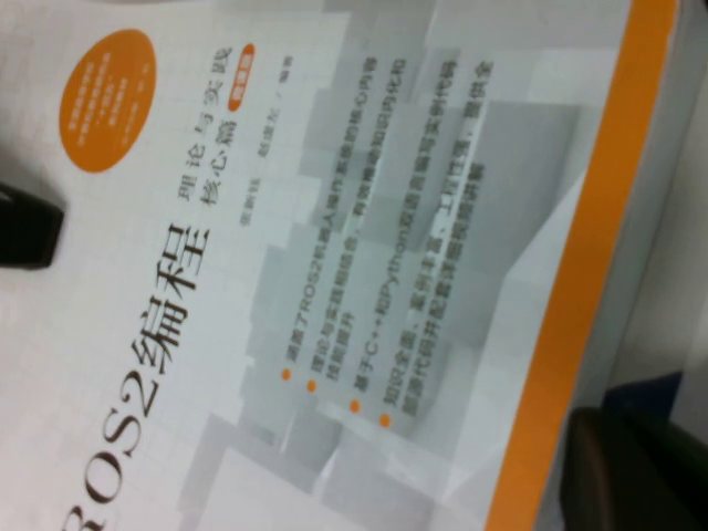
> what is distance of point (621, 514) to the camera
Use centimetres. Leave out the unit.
8.4
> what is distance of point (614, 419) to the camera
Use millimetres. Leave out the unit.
109
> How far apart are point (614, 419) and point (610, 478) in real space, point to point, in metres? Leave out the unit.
0.019
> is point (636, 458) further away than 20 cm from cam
No.
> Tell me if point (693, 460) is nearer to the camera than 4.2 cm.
No.
